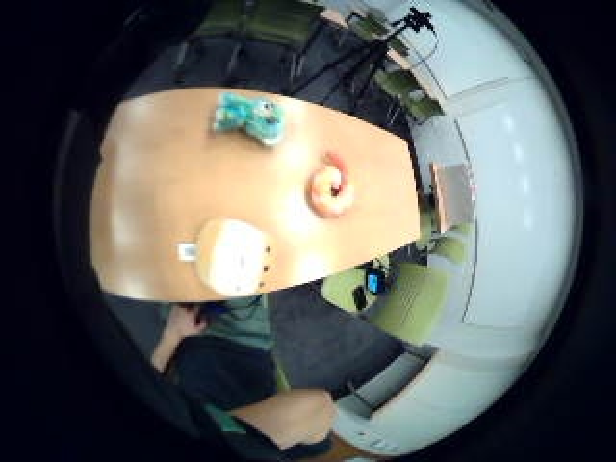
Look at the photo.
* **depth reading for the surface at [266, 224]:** 283 millimetres.
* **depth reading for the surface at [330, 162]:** 355 millimetres.
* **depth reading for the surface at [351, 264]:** 385 millimetres.
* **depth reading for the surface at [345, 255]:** 376 millimetres.
